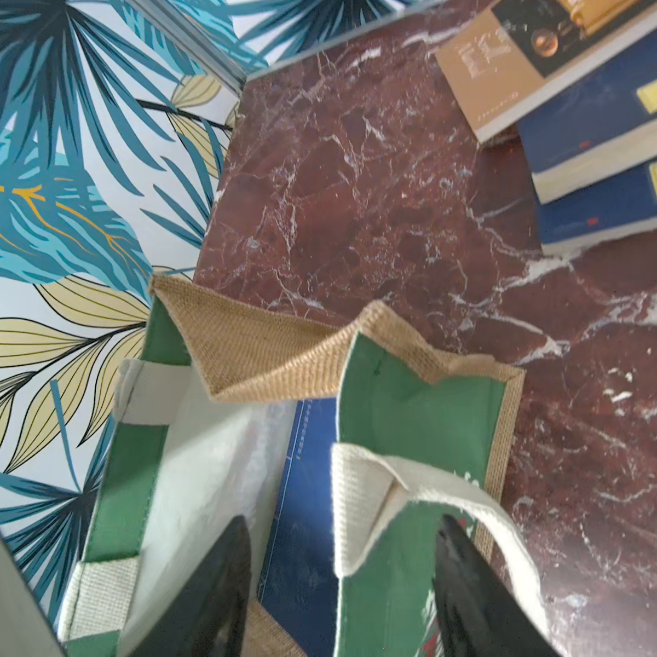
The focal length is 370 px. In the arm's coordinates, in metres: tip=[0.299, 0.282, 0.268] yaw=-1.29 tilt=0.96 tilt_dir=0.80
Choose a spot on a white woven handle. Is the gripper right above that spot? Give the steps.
White woven handle: pixel (378, 484)
Going straight down, the gripper lands at: (527, 483)
Offset right in the image ~ -0.009 m
Offset up in the image ~ 0.009 m
Image right, in the arm's axes = (cos(yaw), sin(yaw)) = (cos(-1.29), sin(-1.29)) = (0.277, -0.961)
Image up, in the arm's axes = (-sin(yaw), cos(yaw)) = (0.961, 0.277)
Move = offset right * image right + offset up * image up = -0.009 * (0.277, -0.961) + 0.009 * (0.961, 0.277) = (0.006, 0.011) m
Target = tip + move = (0.299, 0.282) + (0.006, 0.011) = (0.305, 0.293) m
Length of the move = sqrt(0.006**2 + 0.011**2) = 0.013 m
Lined up (within 0.02 m)? 0.013 < 0.02, so yes
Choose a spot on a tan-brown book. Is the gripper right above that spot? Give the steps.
Tan-brown book: pixel (528, 46)
Going straight down, the gripper lands at: (527, 483)
Offset right in the image ~ 0.059 m
Offset up in the image ~ 0.356 m
Image right, in the arm's axes = (cos(yaw), sin(yaw)) = (cos(-1.29), sin(-1.29)) = (0.277, -0.961)
Image up, in the arm's axes = (-sin(yaw), cos(yaw)) = (0.961, 0.277)
Move = offset right * image right + offset up * image up = 0.059 * (0.277, -0.961) + 0.356 * (0.961, 0.277) = (0.358, 0.042) m
Target = tip + move = (0.299, 0.282) + (0.358, 0.042) = (0.657, 0.324) m
Length of the move = sqrt(0.358**2 + 0.042**2) = 0.360 m
Lined up (within 0.02 m)? 0.360 >= 0.02, so no
